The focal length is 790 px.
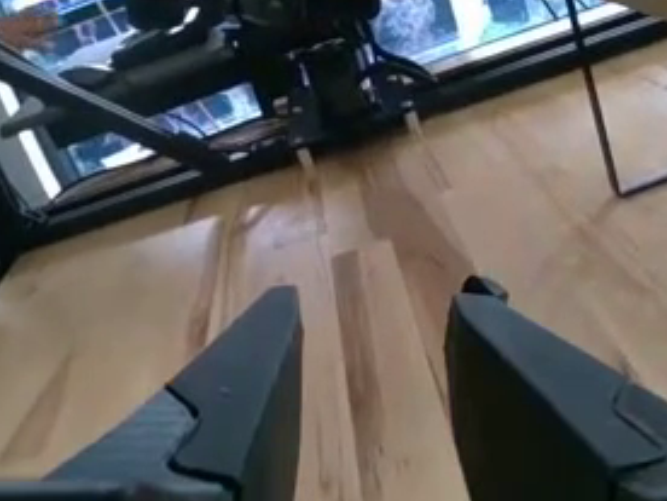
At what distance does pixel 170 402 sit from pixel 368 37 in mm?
705

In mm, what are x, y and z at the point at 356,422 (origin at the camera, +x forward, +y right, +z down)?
(393, 11, 83)

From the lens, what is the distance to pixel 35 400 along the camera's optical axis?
0.510 metres

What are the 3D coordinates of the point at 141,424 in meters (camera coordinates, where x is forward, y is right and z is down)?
(0.067, -0.016, 0.015)

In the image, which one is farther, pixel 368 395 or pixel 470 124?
pixel 470 124

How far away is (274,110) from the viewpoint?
3.014ft

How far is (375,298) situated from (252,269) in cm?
12.8

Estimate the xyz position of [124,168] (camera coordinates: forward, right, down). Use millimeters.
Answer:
(870, -235, -93)

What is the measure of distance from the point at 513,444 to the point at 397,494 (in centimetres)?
27.4

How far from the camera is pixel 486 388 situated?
0.090 m

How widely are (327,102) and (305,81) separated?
30 mm

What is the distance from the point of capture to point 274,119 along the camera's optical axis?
0.886m

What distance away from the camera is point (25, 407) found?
19.83 inches

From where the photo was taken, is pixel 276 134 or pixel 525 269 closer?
pixel 525 269

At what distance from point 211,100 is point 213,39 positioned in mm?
112

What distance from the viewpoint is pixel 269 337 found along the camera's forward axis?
8.8cm

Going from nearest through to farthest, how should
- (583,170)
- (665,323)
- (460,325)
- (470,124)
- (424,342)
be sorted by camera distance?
(460,325)
(665,323)
(424,342)
(583,170)
(470,124)

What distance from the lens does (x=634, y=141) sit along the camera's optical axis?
56.7 cm

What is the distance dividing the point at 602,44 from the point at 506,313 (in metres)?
0.722

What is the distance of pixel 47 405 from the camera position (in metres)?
0.498

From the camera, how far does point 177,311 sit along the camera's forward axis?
1.834 ft

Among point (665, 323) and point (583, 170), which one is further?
point (583, 170)

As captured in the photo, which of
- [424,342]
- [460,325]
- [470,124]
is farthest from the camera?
[470,124]
